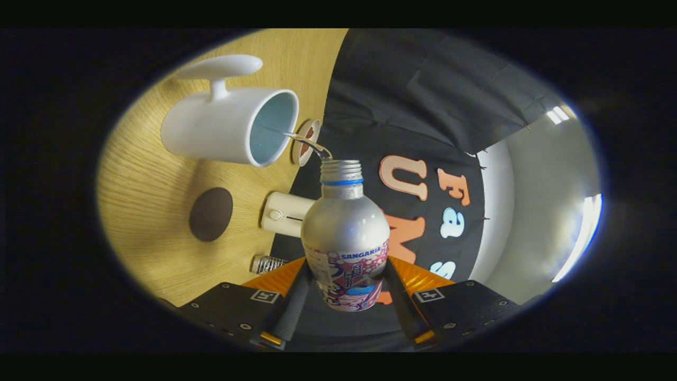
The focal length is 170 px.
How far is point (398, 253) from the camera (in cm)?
79.2
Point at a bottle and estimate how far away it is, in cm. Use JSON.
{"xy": [344, 226], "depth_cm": 10.2}
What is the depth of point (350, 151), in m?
0.880
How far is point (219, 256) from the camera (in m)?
0.245
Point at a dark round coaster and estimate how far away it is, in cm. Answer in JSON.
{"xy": [212, 207], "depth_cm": 20.3}
